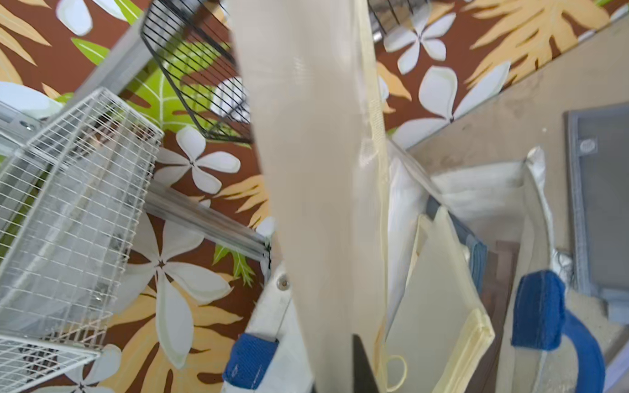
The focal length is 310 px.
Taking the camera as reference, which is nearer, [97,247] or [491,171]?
[491,171]

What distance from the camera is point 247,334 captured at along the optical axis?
273 mm

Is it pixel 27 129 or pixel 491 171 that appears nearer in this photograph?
pixel 491 171

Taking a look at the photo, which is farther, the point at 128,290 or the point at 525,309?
the point at 128,290

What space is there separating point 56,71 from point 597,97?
68.8cm

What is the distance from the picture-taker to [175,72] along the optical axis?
1.345ft

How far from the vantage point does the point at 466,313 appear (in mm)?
174

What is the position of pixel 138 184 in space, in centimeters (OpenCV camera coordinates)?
(-19.6, -1.4, 36.7)

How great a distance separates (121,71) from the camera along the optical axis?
37.4 cm

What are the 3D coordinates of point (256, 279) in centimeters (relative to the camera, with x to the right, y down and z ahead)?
(-12.1, 16.7, 69.3)

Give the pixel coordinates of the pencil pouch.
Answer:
(310, 147)

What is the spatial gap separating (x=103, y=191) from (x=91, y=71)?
167 millimetres

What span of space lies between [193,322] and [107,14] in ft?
1.385

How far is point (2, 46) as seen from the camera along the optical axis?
37.4 cm

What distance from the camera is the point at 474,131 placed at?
1.524ft

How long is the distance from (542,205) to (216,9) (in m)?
0.370

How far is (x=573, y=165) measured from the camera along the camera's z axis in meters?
0.349

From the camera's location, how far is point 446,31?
0.402 m
